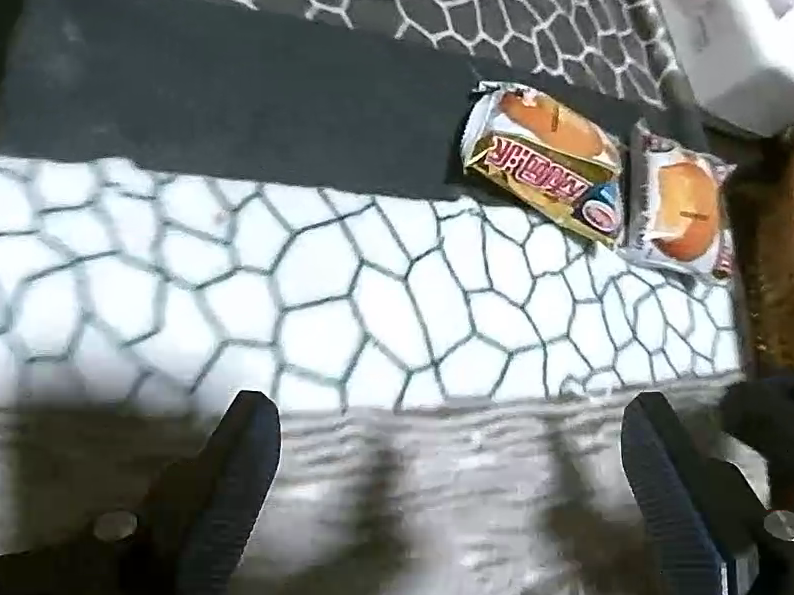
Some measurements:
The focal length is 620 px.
Dragging the mouse pointer from the smaller bun packet at (681,217) to the yellow burger packet at (541,164) in this image, which way would it move, right or left?
A. right
B. left
B
Starting at the smaller bun packet at (681,217) in the picture, which horizontal direction leads toward the yellow burger packet at (541,164), left or right?
A. right
B. left
B
Should the camera pan right to bring the wicker basket at (791,247) to the centre of the shot?
A. yes
B. no
A
Because of the wicker basket at (791,247), which side of the frame is the safe lane, right or left?
A. left
B. right
A
